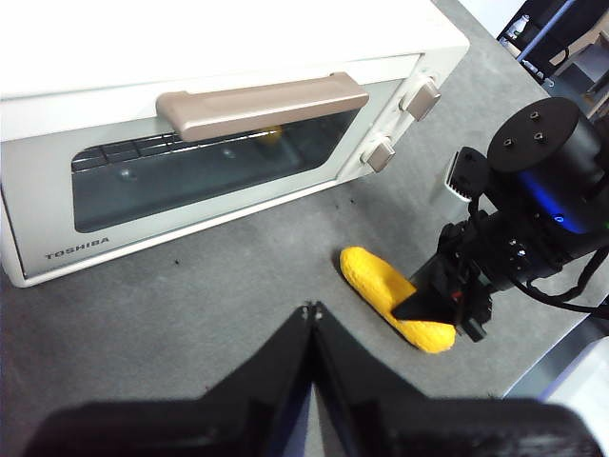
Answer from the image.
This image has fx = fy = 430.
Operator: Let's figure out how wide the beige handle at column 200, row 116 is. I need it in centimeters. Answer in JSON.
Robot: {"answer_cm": 2.4}
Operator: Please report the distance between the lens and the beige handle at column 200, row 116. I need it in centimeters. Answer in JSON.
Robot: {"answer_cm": 21.7}
